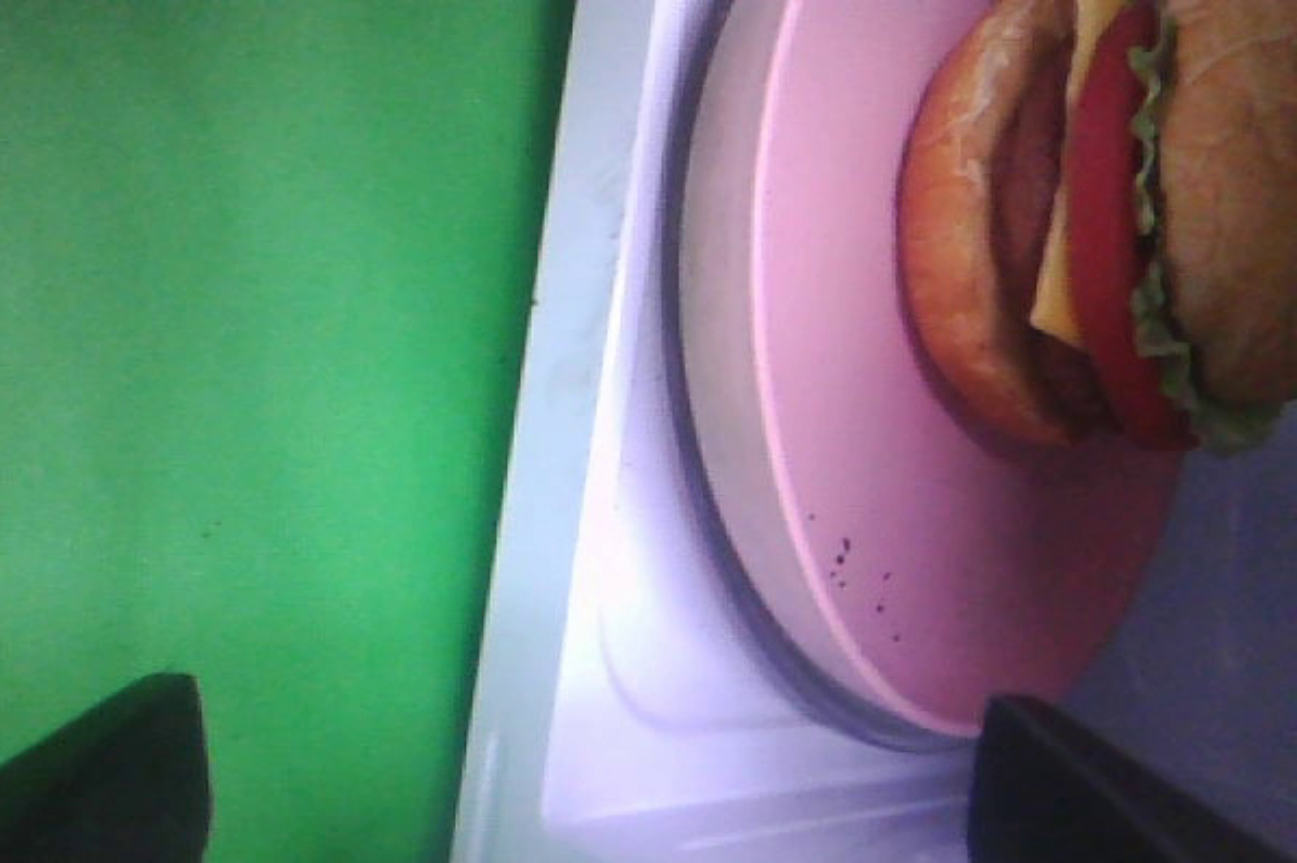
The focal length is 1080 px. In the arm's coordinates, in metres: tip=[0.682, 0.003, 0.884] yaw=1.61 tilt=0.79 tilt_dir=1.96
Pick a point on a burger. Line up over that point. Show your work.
Burger: pixel (1096, 194)
Where the gripper would land: (163, 591)
Offset right in the image ≈ 0.156 m
Offset up in the image ≈ 0.079 m
Image right, in the arm's axes = (cos(yaw), sin(yaw)) = (cos(1.61), sin(1.61)) = (-0.039, 0.999)
Image up, in the arm's axes = (-sin(yaw), cos(yaw)) = (-0.999, -0.039)
Move = offset right × image right + offset up × image up = 0.156 × (-0.039, 0.999) + 0.079 × (-0.999, -0.039) = (-0.085, 0.153) m
Target = tip + move = (0.682, 0.003) + (-0.085, 0.153) = (0.597, 0.156) m
Length of the move = √((-0.085)² + 0.153²) = 0.175 m
Lined up already (within 0.02 m)? 0.175 ≥ 0.02, so no
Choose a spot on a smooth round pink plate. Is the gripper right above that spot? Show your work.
Smooth round pink plate: pixel (946, 564)
Where the gripper would land: (163, 591)
Offset right in the image ≈ 0.176 m
Offset up in the image ≈ -0.009 m, after correcting for the viewing angle (in raw pixels, the point is above the landing spot)
Image right, in the arm's axes = (cos(yaw), sin(yaw)) = (cos(1.61), sin(1.61)) = (-0.039, 0.999)
Image up, in the arm's axes = (-sin(yaw), cos(yaw)) = (-0.999, -0.039)
Move = offset right × image right + offset up × image up = 0.176 × (-0.039, 0.999) + (-0.009) × (-0.999, -0.039) = (0.002, 0.176) m
Target = tip + move = (0.682, 0.003) + (0.002, 0.176) = (0.684, 0.179) m
Length of the move = √(0.002² + 0.176²) = 0.176 m
Lined up (within 0.02 m)? 0.176 ≥ 0.02, so no
